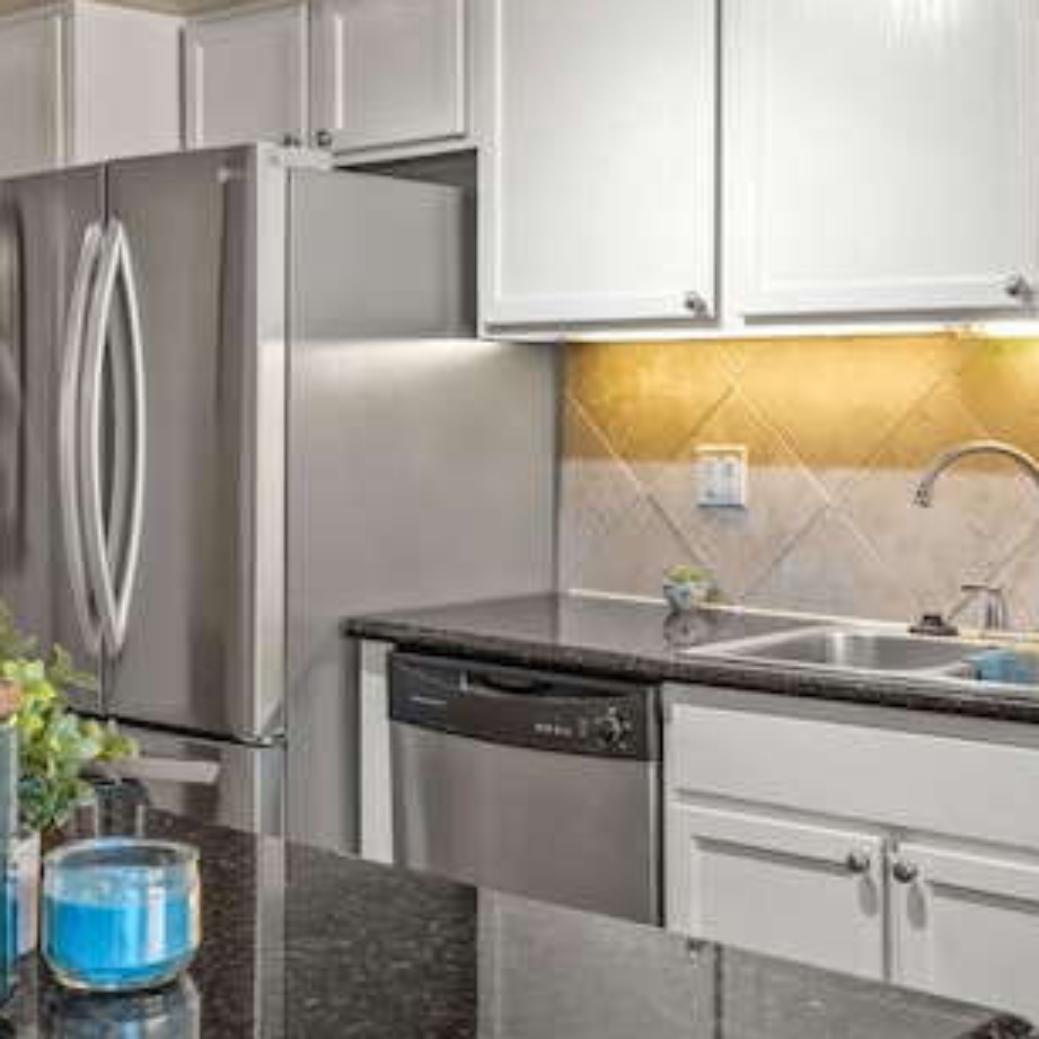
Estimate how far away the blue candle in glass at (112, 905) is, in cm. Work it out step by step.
Endpoints: (40, 915), (201, 915)
True span ≈ 11.3 cm
Span in the image = 201 - 40 = 161 px
Focal length ≈ 1830 px
Depth = focal length · true span / span in the image = 1830 · 11.3 / 161 = 128.4 cm
